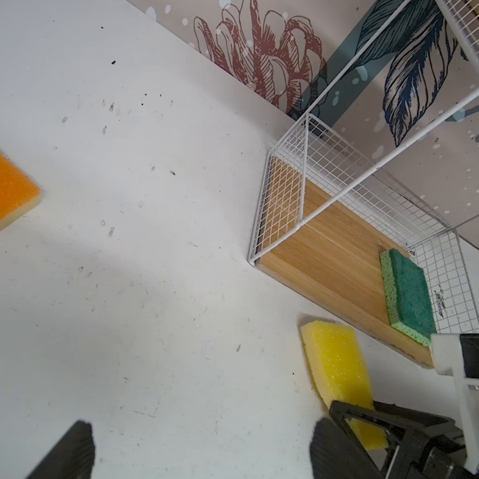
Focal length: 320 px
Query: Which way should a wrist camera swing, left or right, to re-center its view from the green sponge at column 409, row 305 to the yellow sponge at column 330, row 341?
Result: Left
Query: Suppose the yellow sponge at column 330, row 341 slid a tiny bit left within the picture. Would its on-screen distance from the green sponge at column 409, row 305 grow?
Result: Yes
